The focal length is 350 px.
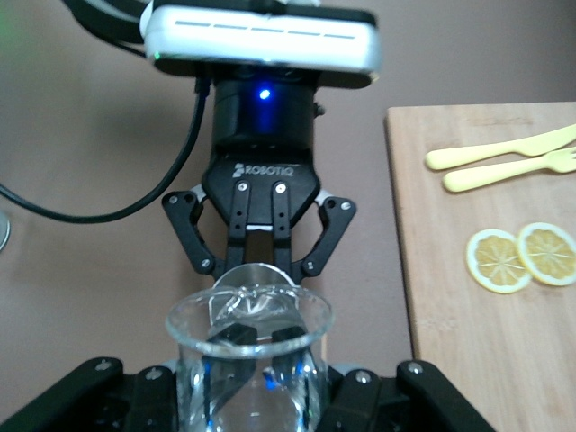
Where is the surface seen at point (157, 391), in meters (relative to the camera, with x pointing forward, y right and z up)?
(0.101, -0.039, -0.051)

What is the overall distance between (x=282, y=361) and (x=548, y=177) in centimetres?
35.8

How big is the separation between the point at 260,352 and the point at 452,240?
268mm

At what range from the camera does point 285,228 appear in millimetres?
201

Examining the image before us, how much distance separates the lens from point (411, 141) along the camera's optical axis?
369 mm

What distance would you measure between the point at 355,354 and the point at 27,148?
0.444 m

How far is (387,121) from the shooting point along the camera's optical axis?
38.6 cm

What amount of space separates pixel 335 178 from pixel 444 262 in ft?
0.453

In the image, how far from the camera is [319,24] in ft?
0.555

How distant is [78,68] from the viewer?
468 mm

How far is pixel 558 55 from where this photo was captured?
0.428 m

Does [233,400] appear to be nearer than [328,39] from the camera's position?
Yes

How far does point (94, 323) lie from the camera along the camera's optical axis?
330 millimetres

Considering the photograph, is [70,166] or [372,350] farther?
[70,166]

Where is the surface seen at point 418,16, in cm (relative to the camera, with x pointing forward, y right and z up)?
(47.0, 17.4, 27.3)

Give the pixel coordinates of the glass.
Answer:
(247,360)

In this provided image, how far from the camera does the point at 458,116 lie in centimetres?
37.8

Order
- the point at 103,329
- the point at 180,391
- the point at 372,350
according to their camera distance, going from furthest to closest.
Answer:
the point at 103,329
the point at 372,350
the point at 180,391
